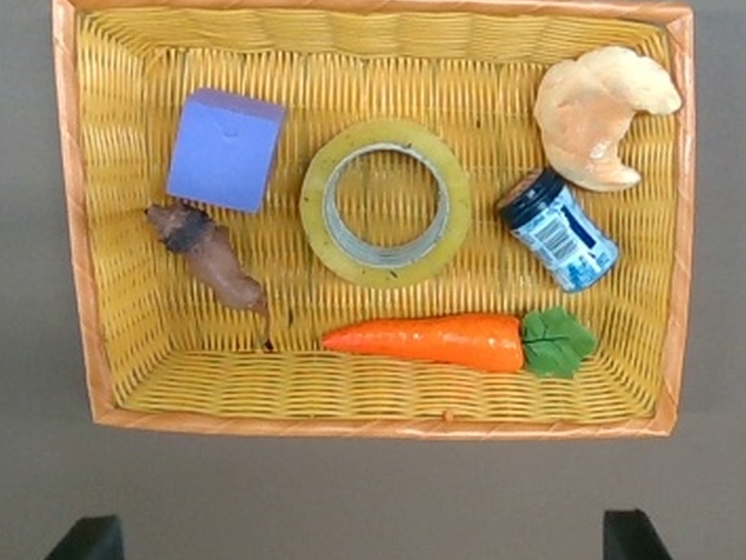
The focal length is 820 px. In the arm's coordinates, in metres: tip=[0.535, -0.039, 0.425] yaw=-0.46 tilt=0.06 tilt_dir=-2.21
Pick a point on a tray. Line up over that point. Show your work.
Tray: pixel (374, 3)
Going straight down, the gripper lands at: (405, 207)
Error right in the picture ≈ -0.015 m
Error up in the picture ≈ 0.134 m
Picture right, in the arm's axes = (cos(yaw), sin(yaw)) = (cos(-0.46), sin(-0.46)) = (0.896, -0.444)
Picture up, in the arm's axes = (-sin(yaw), cos(yaw)) = (0.444, 0.896)
Move = error right × picture right + error up × picture up = -0.015 × (0.896, -0.444) + 0.134 × (0.444, 0.896) = (0.046, 0.127) m
New position = tip + move = (0.535, -0.039) + (0.046, 0.127) = (0.581, 0.088) m
Length of the move = √(0.046² + 0.127²) = 0.135 m
Lined up before moving (within 0.02 m)? 0.135 ≥ 0.02, so no
